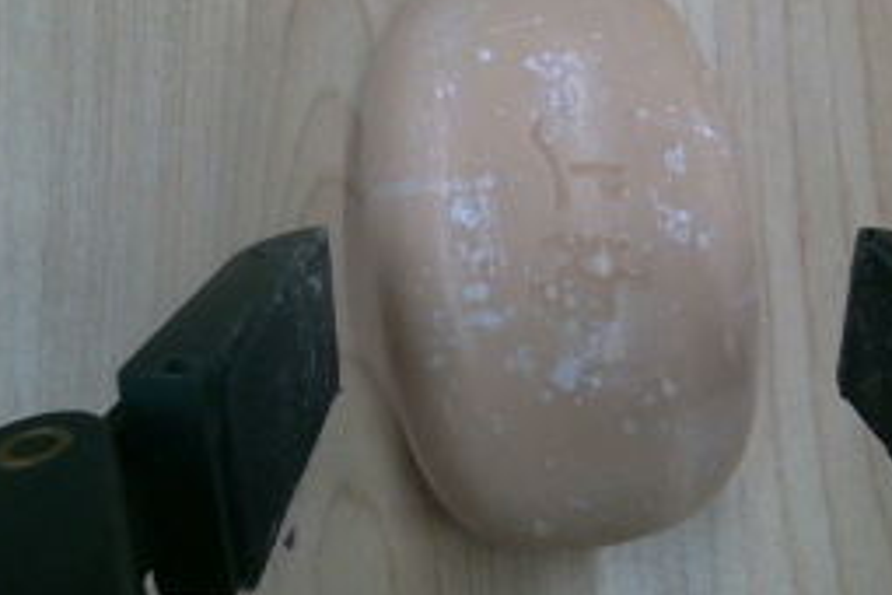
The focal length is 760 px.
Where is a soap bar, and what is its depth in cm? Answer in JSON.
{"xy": [561, 229], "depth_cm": 10.4}
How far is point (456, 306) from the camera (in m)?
0.10
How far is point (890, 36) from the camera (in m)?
0.15
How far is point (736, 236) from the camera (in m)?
0.11
